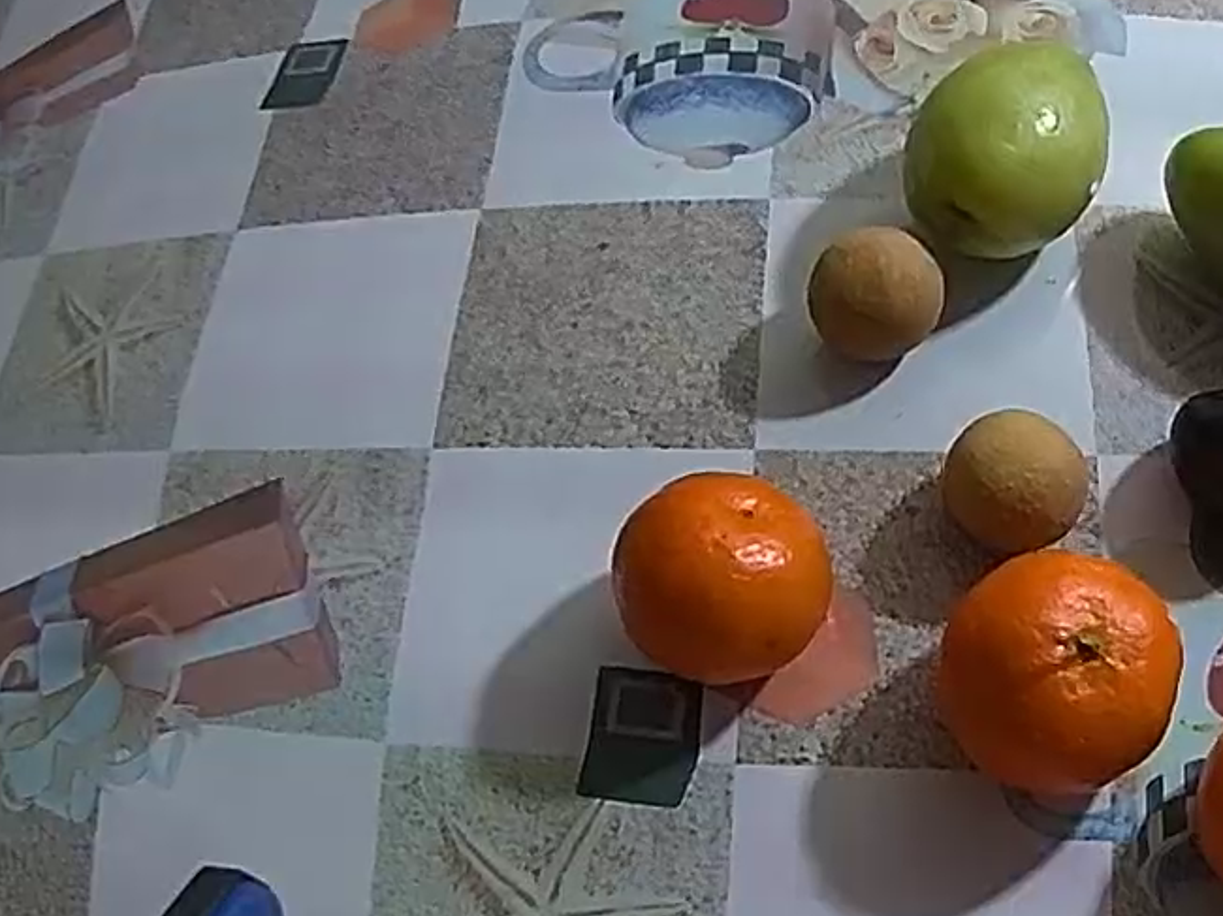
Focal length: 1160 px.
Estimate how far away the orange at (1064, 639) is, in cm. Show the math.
Real size ≈ 3.8 cm
Edge pixels: (1034, 793), (1081, 555)
Size in the image = √((1081 − 1034)² + (793 − 555)²) = 243 px
Depth = focal length × real size / size in the image = 1160 × 3.8 / 243 = 18.1 cm
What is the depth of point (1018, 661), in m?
0.173
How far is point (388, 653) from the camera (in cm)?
21.7
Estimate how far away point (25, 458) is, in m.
0.245
